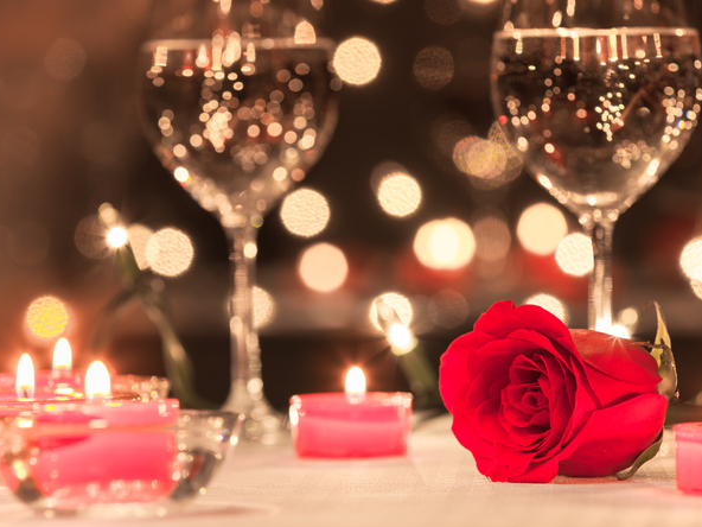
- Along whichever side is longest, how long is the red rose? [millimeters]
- It's 64 millimetres long.
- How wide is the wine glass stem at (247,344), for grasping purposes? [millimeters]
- Best guess: 9 millimetres.
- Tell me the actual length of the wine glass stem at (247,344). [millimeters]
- around 84 millimetres
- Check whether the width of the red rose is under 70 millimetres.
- Yes
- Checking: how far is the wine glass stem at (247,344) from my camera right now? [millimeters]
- Roughly 725 millimetres.
